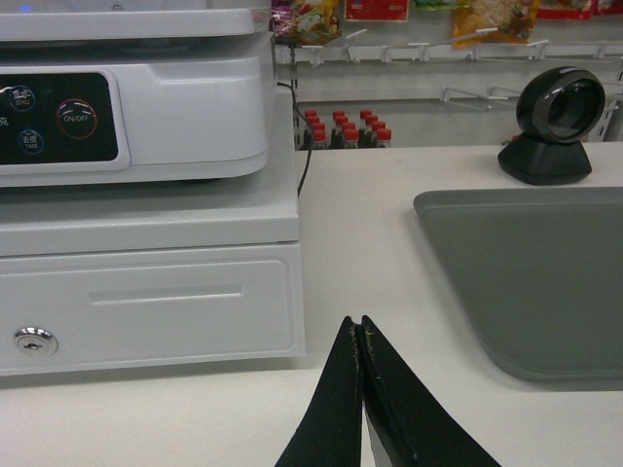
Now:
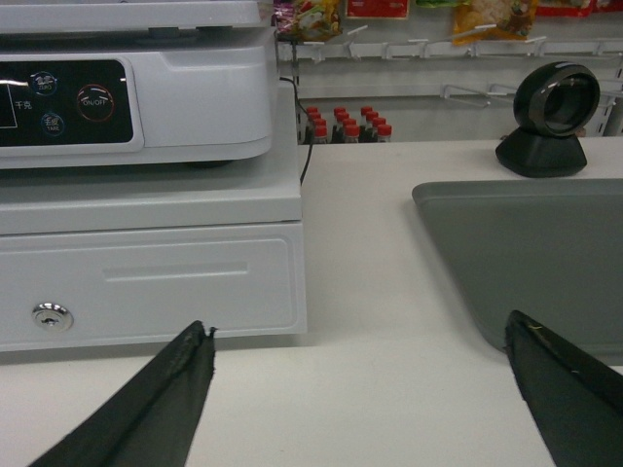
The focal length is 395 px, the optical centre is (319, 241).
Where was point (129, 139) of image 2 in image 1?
[114, 157]
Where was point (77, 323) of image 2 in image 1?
[62, 348]
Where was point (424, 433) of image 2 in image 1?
out of view
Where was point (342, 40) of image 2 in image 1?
[341, 43]
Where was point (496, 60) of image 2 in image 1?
[497, 63]
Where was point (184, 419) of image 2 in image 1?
on the gripper
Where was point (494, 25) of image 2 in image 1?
[496, 29]
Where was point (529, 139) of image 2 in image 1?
[532, 145]
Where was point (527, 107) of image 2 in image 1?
[530, 113]
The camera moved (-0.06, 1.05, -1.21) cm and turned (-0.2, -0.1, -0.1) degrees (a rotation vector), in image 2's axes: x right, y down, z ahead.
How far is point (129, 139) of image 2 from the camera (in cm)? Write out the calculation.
In image 1: (114, 157)
Lens distortion: small
With the camera's turn undone = (114, 157) rotated by (0.2, 0.1, 0.1) degrees = (115, 155)
Disparity in y = 155 − 139 = 16 px
Pixels from centre = 155 − 241 = -86 px
Depth = (focal length × move down − pixels from centre × move ahead) ÷ disparity = (395 × 1.05 − (-86) × (-1.21)) ÷ 16 = (414.75 − 104.06) ÷ 16 = 310.69 ÷ 16 = 19.4 cm
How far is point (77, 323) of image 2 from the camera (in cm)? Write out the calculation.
In image 1: (62, 348)
Lens distortion: small
With the camera's turn undone = (62, 348) rotated by (0.2, 0.1, 0.1) degrees = (63, 346)
Disparity in y = 346 − 323 = 23 px
Pixels from centre = 346 − 241 = 105 px
Depth = (focal length × move down − pixels from centre × move ahead) ÷ disparity = (395 × 1.05 − 105 × (-1.21)) ÷ 23 = (414.75 − (-127.05)) ÷ 23 = 541.8 ÷ 23 = 23.6 cm
